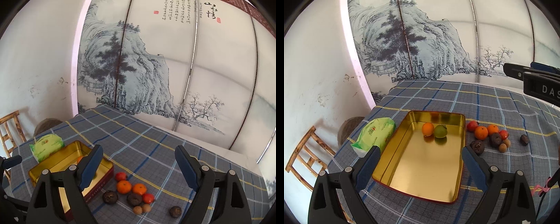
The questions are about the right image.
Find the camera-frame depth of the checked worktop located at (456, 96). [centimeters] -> 46.9 centimeters.
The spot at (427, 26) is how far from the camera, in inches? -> 20.3 inches.
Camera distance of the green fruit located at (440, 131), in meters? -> 0.280 meters.
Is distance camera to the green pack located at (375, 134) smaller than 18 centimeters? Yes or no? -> No.
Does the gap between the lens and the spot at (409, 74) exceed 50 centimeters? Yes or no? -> Yes.
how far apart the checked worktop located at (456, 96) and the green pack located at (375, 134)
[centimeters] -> 37.9 centimeters.
